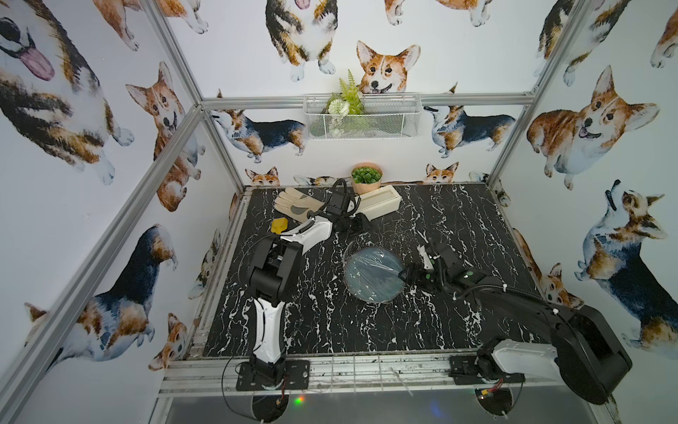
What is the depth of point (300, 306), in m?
0.88
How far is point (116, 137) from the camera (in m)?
0.61
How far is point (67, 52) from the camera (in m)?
0.51
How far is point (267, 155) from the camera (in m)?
1.13
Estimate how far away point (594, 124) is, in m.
0.76
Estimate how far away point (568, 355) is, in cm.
43.0
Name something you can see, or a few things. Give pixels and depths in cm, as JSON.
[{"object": "green fern with white flower", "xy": [346, 100], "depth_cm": 83.6}]
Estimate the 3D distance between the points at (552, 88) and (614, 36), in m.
0.21
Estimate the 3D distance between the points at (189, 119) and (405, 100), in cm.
73.1
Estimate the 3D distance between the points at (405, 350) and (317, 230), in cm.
46.5
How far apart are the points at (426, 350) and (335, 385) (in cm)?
28.9
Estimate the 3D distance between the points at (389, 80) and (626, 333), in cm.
97.3
